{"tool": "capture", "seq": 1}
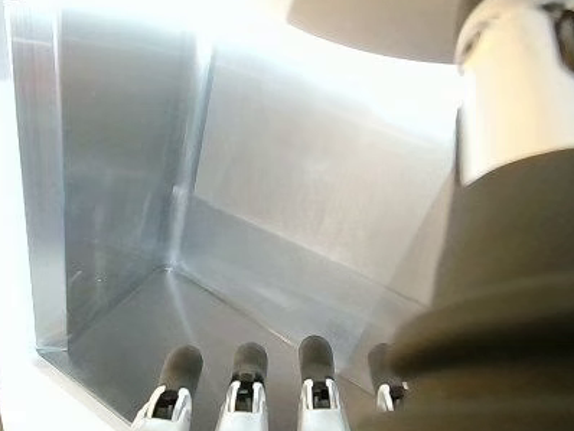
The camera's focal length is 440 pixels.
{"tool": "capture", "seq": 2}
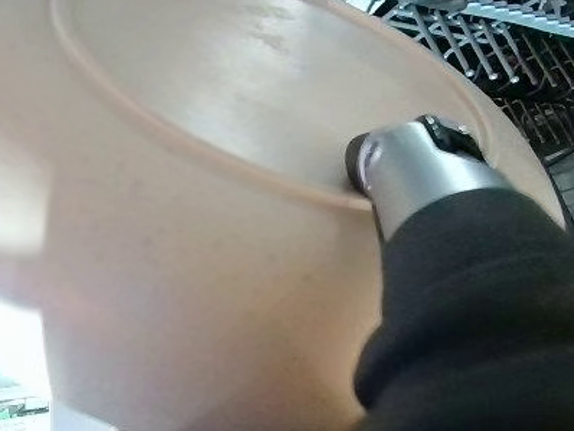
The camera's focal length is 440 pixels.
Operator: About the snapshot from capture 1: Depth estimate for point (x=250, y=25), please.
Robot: 18 inches
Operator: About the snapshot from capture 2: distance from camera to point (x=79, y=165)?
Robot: 3 inches
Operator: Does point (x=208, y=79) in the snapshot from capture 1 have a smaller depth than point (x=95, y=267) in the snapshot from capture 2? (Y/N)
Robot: N
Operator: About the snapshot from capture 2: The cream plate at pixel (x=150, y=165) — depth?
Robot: 3 inches
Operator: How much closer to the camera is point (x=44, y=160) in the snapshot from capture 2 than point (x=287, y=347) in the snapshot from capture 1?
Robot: 20 inches
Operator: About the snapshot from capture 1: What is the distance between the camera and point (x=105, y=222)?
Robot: 19 inches
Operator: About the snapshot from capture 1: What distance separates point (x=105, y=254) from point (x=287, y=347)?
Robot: 10 inches
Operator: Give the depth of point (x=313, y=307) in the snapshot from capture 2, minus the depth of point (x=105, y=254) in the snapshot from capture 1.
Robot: -16 inches
